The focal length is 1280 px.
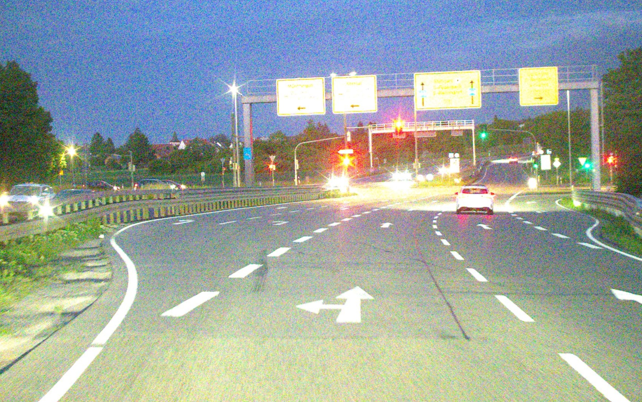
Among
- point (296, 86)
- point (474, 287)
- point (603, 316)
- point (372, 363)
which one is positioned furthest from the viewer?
point (296, 86)

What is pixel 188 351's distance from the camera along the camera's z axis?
11.4m

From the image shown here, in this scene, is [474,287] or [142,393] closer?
[142,393]

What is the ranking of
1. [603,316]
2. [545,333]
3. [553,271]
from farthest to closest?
[553,271]
[603,316]
[545,333]

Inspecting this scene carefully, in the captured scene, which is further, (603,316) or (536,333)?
(603,316)

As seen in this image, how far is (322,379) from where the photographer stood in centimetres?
984

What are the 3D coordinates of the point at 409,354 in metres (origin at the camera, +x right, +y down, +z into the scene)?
(0.78, 1.35, 11.34)

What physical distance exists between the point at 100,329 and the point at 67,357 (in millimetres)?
2098

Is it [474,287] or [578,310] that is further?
[474,287]

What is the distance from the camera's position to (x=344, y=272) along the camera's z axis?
21.5m

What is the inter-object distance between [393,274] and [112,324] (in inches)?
325

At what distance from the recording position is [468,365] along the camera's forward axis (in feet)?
35.1

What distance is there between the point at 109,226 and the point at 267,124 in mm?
43413

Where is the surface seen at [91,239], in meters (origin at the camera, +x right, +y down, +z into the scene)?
(-5.90, 0.99, 33.01)

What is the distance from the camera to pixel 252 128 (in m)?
79.8

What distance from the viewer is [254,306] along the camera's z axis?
51.6 ft

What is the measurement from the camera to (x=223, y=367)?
10.6m

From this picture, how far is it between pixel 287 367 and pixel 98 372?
1.54 meters

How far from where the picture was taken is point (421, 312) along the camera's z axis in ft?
49.5

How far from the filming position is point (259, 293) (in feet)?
57.5

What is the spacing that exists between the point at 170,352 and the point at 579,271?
12600 mm

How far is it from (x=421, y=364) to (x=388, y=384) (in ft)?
3.60

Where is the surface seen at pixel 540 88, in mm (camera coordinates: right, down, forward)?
(13317, -6782, 77856)
